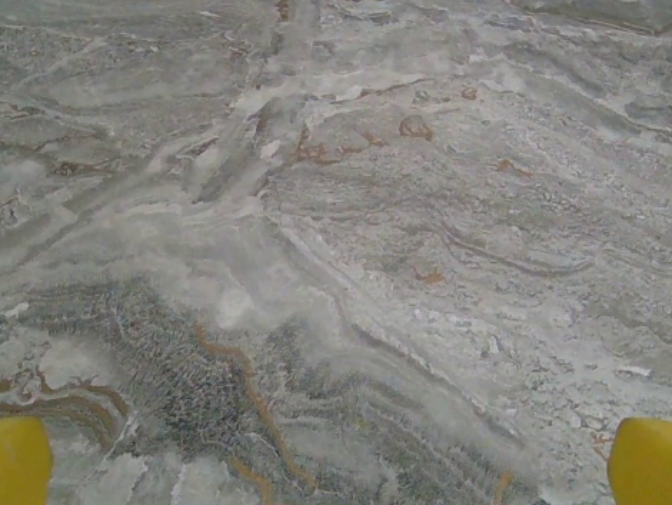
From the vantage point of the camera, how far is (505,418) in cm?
16.1

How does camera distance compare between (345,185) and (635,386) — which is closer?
(635,386)

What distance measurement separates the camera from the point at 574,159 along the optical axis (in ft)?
0.729

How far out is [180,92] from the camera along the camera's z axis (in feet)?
0.831

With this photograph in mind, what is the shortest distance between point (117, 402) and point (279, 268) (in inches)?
2.60

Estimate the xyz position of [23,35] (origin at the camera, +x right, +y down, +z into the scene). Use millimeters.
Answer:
(-165, -114, 286)

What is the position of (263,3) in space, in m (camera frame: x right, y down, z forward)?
(-0.039, -0.134, 0.298)

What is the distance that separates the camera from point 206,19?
289 mm

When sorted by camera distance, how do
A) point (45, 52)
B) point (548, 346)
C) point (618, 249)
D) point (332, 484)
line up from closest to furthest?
point (332, 484), point (548, 346), point (618, 249), point (45, 52)

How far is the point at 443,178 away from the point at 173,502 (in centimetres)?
14.5

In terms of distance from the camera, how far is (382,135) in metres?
0.233

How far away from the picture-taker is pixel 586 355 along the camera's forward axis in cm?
17.2

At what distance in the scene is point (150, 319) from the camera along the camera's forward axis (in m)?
0.182

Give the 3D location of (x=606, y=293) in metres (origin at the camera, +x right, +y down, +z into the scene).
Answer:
(0.088, 0.013, 0.185)

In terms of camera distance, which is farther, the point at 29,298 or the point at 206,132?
the point at 206,132

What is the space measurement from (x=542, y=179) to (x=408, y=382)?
10.1cm

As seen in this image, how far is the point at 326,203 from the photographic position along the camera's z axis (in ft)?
0.690

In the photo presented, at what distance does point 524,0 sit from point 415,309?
20.1 centimetres

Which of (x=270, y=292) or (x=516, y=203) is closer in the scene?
(x=270, y=292)

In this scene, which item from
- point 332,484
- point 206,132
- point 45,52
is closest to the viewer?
point 332,484

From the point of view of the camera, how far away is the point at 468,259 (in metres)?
0.194

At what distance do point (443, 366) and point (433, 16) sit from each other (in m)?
0.195

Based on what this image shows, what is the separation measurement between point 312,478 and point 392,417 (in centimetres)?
2.8
